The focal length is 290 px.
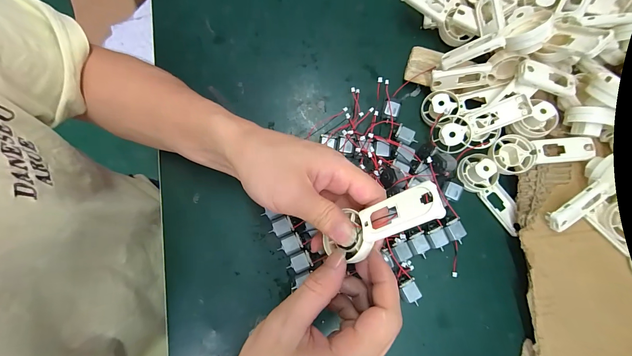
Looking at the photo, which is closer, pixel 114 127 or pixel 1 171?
pixel 1 171

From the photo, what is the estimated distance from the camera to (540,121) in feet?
0.951

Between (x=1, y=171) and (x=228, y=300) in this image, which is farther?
(x=228, y=300)

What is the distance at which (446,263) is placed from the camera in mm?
295

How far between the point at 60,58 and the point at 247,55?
0.588 ft

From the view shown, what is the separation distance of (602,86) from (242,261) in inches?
14.94

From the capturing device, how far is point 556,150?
0.293 meters

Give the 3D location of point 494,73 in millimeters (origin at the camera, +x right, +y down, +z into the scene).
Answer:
(190, -111, 305)

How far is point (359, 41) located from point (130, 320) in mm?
411

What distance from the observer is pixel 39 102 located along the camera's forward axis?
0.244 m

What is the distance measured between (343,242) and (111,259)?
0.812ft

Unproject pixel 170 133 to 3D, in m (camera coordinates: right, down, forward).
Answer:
(-0.127, -0.039, 0.250)

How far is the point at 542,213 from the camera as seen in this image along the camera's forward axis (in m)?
0.279

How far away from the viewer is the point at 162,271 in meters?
0.365

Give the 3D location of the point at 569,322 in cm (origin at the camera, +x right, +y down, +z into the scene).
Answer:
(23.1, 13.1, 26.1)

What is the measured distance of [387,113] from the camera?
0.320 metres

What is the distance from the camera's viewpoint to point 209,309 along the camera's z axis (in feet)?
0.933

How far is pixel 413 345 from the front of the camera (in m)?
0.277

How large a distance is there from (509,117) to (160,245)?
43.2cm

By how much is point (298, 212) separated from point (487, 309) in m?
0.222
